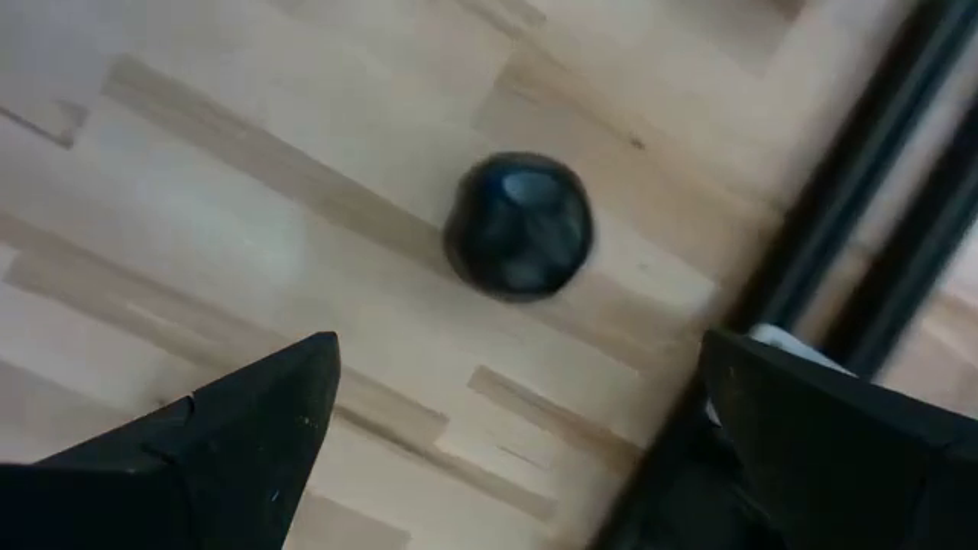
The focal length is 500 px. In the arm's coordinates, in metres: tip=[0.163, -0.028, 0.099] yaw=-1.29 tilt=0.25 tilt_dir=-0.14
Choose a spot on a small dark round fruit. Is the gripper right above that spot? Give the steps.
Small dark round fruit: at (520, 225)
Going straight down, the gripper lands at: (493, 295)
Gap right in the picture ≈ 0.008 m
Gap up in the picture ≈ 0.027 m
Picture right, in the arm's axes = (cos(yaw), sin(yaw)) = (cos(-1.29), sin(-1.29)) = (0.277, -0.961)
Picture up, in the arm's axes = (-sin(yaw), cos(yaw)) = (0.961, 0.277)
Move = gap right * picture right + gap up * picture up = 0.008 * (0.277, -0.961) + 0.027 * (0.961, 0.277) = (0.028, 0.000) m
Target = tip + move = (0.163, -0.028) + (0.028, 0.000) = (0.191, -0.028) m
Length of the move = sqrt(0.028^2 + 0.000^2) = 0.028 m
Lined up (within 0.02 m)? 0.028 >= 0.02, so no
